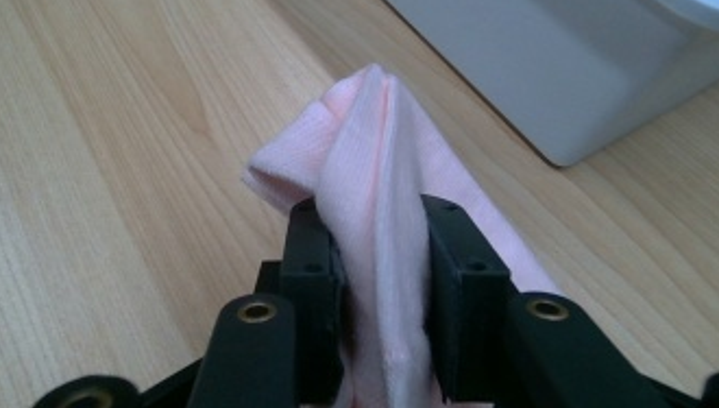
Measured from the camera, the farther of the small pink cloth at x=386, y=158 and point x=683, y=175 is point x=683, y=175.
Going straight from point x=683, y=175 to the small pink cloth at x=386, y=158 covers 17.1 centimeters.
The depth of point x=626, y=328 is 16.2 centimeters.
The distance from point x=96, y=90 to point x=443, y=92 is 14.0 centimeters.
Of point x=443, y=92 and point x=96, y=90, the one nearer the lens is point x=96, y=90.
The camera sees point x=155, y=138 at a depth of 16.9 centimeters.
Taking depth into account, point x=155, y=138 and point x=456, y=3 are 13.0 centimeters apart.
